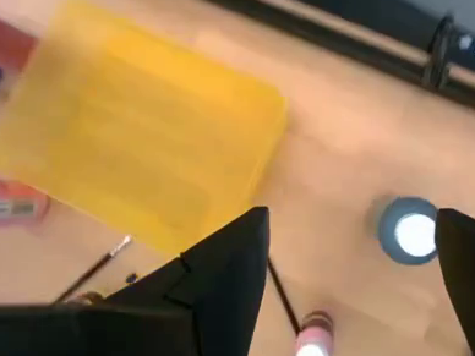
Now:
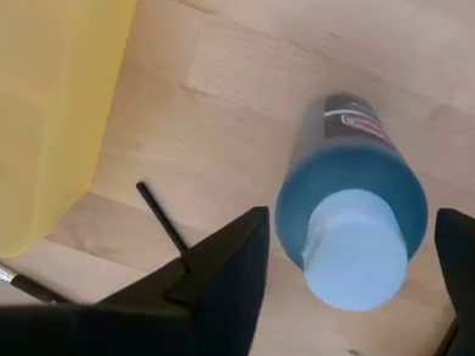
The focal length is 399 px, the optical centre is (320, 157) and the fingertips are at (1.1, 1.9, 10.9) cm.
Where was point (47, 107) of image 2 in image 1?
[213, 193]
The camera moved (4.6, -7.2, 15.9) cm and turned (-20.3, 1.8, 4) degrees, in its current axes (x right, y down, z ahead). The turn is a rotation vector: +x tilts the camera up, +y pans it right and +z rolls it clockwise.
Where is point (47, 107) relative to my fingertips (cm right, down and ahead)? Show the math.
In image 1: (213, 193)
Lens distortion: small
Corrected for the turn = (213, 193) rotated by (20.3, -1.8, -4) degrees = (194, 57)
Disparity in x = 194 - 47 = 147 px
Pixels from centre = 194 - 320 = -126 px
Depth = (focal length · move right - pixels from centre · move ahead) / disparity = (399 · 4.6 - (-126) · 15.9) / 147 = (1835.4 - (-2003.4)) / 147 = 3838.8 / 147 = 26.1 cm
Right of the camera ≈ -18.1 cm
Down from the camera ≈ -3.3 cm
From the fingertips = (right, down, depth) - fingertips = (-18.1, -3.3, 26.1) - (1.1, 1.9, 10.9) = (-19.2, -5.2, 15.2) cm
If I closed now, would that point be between the fingertips? no
